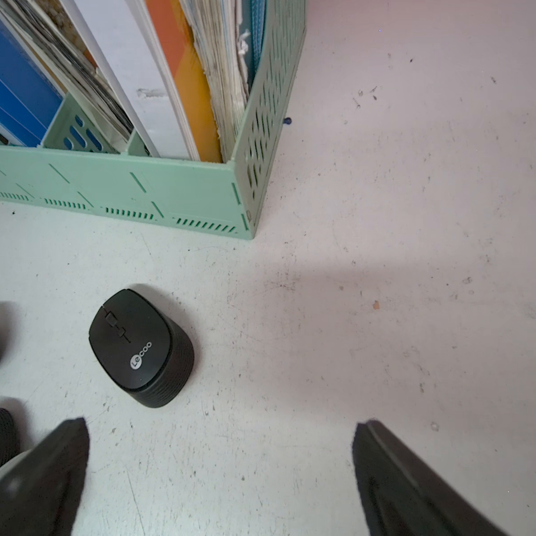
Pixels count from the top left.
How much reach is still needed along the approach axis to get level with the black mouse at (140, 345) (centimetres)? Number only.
11.1
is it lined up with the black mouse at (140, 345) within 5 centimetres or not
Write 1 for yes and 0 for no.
0
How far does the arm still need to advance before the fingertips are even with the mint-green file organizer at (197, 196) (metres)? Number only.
0.161
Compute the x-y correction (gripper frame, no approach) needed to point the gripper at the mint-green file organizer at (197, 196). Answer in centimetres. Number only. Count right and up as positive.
[-2.4, 3.2]
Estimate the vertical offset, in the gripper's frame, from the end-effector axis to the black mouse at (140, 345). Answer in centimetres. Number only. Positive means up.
-5.8
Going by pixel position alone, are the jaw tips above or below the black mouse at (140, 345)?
below
